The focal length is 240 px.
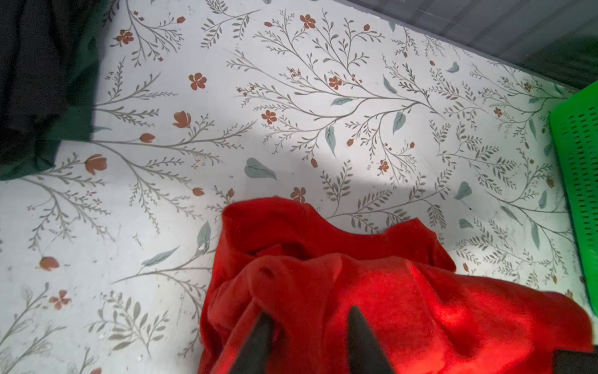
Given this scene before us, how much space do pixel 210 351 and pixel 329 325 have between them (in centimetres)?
14.0

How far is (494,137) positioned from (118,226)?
0.453 metres

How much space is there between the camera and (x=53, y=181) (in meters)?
0.194

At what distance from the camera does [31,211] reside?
0.187m

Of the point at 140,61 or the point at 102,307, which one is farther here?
the point at 140,61

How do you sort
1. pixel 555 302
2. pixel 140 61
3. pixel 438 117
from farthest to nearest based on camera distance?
pixel 438 117, pixel 140 61, pixel 555 302

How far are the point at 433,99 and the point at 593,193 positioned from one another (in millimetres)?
249

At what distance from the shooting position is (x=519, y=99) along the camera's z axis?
0.357m

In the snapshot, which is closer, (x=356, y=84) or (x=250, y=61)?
(x=250, y=61)

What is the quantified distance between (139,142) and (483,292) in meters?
0.282

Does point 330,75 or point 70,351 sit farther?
point 330,75

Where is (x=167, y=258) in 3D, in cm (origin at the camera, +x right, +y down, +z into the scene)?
(-10.9, 5.6, 20.4)

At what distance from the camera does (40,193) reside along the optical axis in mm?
191

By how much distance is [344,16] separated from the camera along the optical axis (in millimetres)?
296

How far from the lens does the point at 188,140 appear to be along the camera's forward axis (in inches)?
8.83

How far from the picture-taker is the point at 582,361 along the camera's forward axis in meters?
0.116

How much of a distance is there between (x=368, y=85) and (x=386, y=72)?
35mm

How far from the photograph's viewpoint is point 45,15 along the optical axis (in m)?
0.169

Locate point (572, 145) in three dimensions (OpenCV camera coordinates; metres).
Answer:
(0.396, -0.056, 0.329)

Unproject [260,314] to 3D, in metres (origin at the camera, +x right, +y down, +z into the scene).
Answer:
(-0.014, 0.044, 0.089)

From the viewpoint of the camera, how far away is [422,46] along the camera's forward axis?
0.323 meters

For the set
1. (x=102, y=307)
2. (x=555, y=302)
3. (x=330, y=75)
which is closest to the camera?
(x=555, y=302)

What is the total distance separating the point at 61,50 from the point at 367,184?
0.907ft
